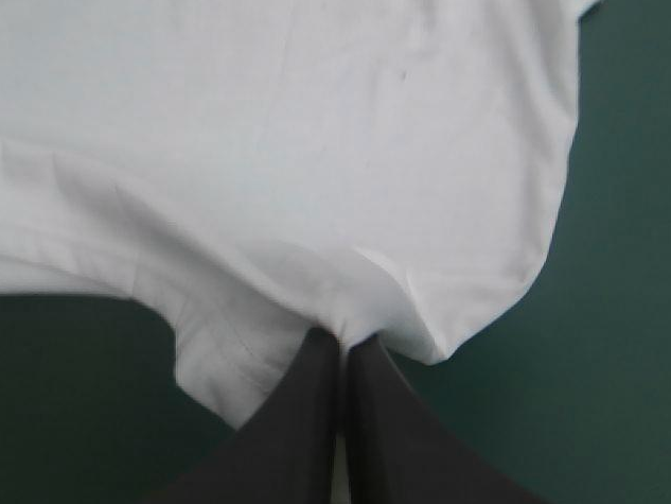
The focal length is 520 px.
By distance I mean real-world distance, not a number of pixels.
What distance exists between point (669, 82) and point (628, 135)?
35mm

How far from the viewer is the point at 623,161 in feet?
0.787

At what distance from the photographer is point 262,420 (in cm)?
8.2

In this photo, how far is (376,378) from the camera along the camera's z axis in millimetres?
95

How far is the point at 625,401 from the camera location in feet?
0.768

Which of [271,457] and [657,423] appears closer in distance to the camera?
[271,457]

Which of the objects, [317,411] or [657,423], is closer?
[317,411]

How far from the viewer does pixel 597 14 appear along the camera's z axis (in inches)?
9.78

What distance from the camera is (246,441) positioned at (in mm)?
76

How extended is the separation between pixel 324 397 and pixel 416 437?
0.020 m

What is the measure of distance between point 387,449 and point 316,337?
41mm

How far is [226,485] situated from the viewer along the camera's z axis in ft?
0.210

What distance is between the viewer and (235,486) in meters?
0.064

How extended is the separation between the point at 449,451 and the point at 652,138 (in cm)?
22.4

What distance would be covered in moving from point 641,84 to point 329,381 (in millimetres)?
228

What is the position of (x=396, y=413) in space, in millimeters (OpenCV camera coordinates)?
(10, 25, 84)

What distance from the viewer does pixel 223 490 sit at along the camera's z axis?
0.206 feet

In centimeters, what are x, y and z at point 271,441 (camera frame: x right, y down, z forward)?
(-0.9, 2.7, 7.5)

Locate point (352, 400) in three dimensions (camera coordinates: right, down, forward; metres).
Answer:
(0.003, 0.027, 0.097)
